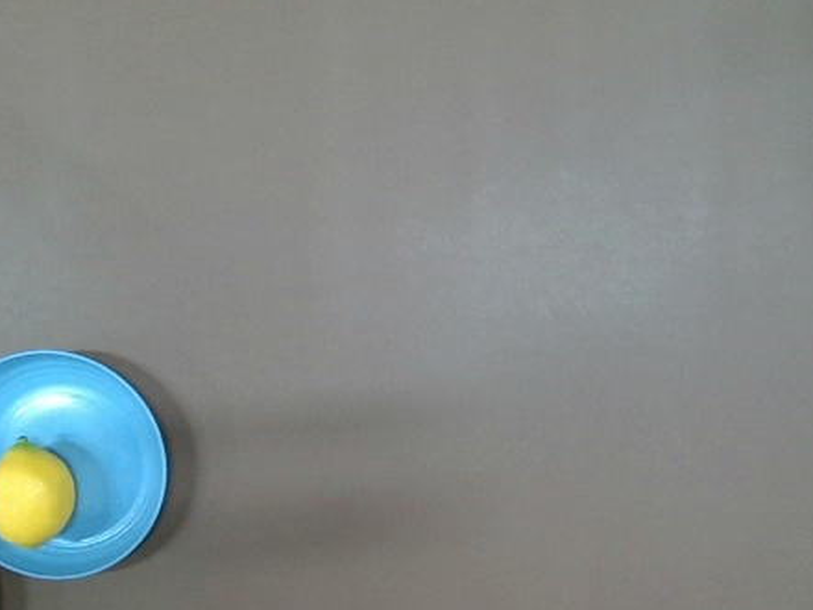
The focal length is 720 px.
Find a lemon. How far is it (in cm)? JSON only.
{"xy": [30, 494], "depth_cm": 56.9}
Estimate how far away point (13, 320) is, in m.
0.616
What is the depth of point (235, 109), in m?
0.594
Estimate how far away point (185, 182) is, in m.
0.601
